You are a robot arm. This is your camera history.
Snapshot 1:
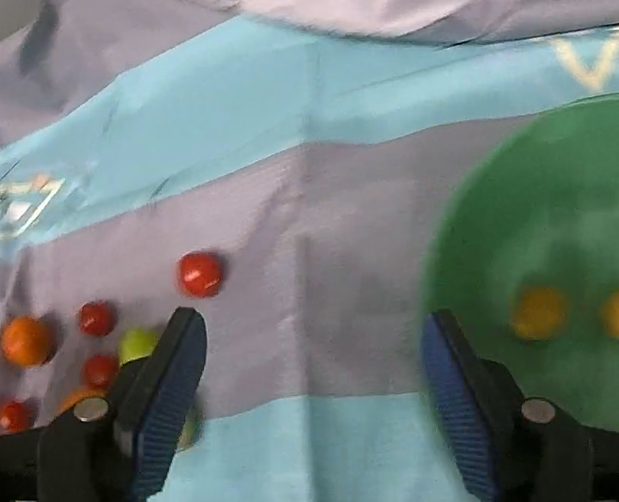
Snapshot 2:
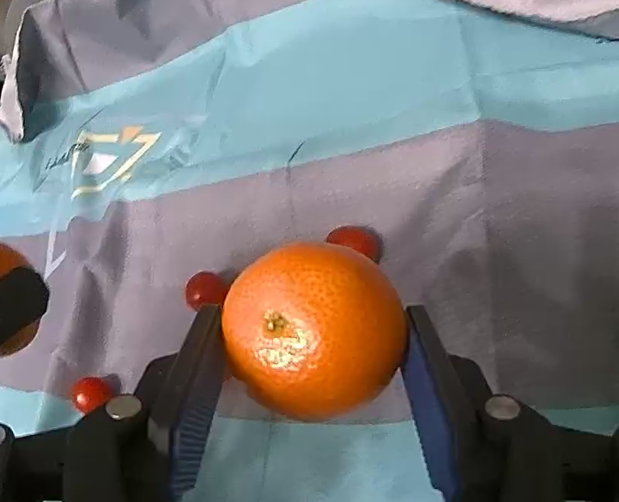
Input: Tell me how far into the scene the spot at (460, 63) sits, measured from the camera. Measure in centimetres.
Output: 33.3
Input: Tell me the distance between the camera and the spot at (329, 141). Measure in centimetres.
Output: 31.4
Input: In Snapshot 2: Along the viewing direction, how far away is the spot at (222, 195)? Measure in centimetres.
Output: 32.5
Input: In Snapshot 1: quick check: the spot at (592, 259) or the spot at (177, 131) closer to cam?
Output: spot at (592, 259)
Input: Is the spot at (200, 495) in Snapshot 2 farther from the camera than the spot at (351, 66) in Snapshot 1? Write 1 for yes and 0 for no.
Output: 0
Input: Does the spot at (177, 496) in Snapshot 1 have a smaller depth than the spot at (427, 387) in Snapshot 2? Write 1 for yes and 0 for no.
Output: 0
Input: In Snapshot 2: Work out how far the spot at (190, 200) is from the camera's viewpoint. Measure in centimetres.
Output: 33.7
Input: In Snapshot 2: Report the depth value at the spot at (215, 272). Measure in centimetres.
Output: 32.3
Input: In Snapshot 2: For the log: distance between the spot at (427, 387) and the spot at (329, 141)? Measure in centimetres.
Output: 24.5
